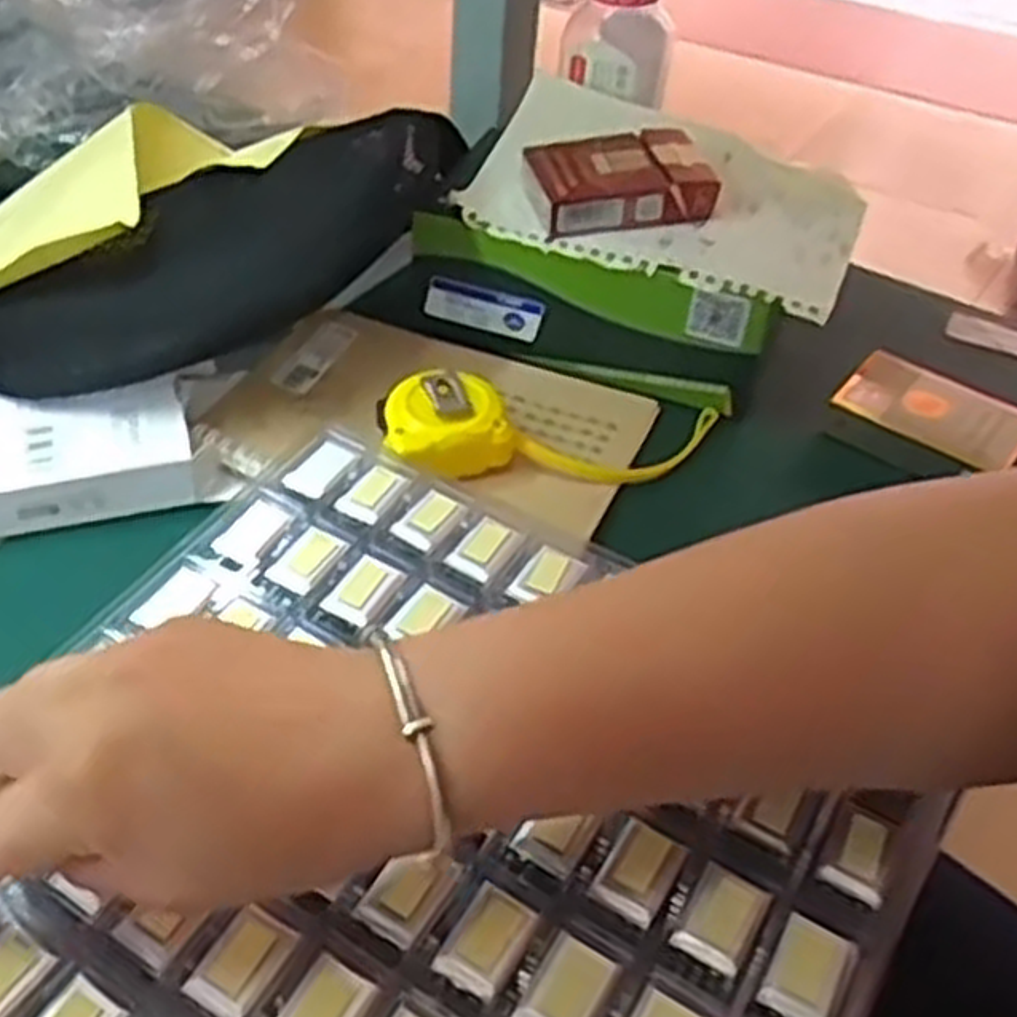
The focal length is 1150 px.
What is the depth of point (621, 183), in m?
0.589
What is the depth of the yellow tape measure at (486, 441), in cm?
56.8
